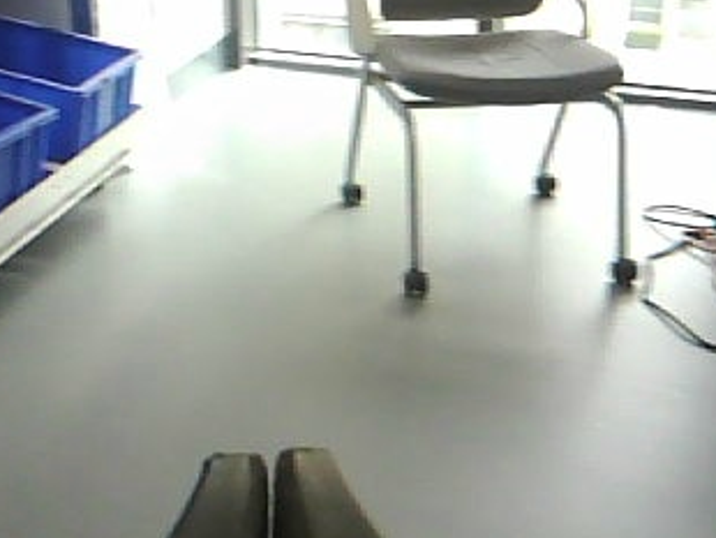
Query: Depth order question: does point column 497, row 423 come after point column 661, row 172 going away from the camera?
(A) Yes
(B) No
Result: (B)
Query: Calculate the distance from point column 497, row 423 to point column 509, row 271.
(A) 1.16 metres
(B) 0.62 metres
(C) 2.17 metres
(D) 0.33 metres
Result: (B)
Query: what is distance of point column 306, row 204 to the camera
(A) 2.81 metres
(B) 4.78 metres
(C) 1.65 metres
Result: (A)
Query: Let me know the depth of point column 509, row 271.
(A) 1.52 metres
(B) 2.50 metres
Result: (B)
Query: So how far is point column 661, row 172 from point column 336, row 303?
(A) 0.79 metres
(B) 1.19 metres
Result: (B)
